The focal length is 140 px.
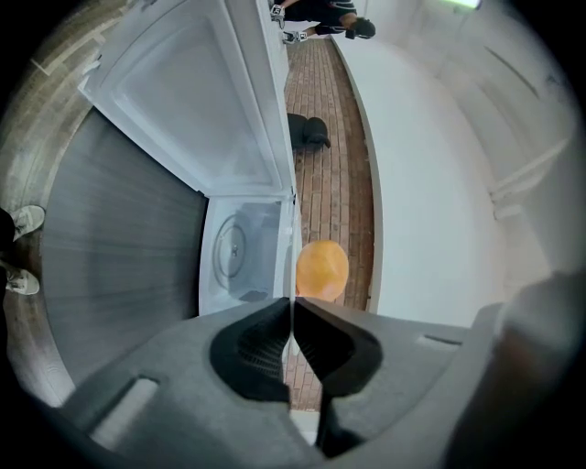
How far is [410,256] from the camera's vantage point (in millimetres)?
585

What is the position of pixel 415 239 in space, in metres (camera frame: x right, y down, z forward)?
(0.660, 0.041, 0.593)

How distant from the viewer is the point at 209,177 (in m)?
0.26

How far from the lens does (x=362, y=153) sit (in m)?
0.83

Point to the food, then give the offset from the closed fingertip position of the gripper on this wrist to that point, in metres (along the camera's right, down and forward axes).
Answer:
(321, 269), offset (0.022, -0.015, 0.023)

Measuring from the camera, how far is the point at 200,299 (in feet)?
1.00

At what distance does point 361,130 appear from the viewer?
2.800 ft

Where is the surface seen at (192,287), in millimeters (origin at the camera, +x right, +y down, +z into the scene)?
(-268, 150, 311)

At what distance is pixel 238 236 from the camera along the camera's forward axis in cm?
39.7

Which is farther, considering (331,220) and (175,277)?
(331,220)

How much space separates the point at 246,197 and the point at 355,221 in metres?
0.67

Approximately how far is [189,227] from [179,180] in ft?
0.39

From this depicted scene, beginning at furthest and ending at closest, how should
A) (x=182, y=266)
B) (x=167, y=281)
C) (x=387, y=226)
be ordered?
(x=387, y=226), (x=182, y=266), (x=167, y=281)

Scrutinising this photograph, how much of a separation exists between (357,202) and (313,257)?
0.78m

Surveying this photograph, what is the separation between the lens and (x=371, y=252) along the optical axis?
0.74 m

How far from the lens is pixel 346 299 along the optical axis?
2.367 feet

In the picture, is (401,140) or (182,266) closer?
(182,266)

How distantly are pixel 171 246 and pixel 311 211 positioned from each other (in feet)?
2.29
